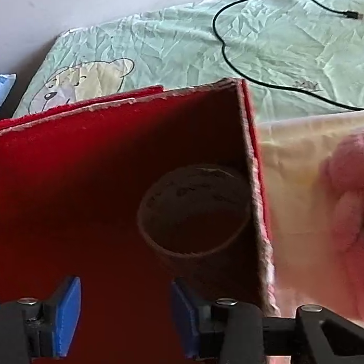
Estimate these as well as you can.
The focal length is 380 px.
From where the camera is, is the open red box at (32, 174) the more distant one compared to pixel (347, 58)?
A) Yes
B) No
B
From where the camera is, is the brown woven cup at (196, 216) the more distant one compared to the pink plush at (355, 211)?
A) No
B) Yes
B
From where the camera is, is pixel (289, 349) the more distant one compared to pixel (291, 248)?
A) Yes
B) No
B
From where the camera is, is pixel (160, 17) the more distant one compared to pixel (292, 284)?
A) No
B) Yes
B
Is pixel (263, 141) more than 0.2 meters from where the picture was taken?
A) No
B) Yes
B
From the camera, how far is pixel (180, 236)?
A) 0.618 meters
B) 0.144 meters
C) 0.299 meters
C
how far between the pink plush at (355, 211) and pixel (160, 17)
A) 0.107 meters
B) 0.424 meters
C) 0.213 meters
B
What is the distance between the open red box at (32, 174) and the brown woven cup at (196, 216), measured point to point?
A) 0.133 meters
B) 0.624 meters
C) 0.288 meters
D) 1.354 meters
A
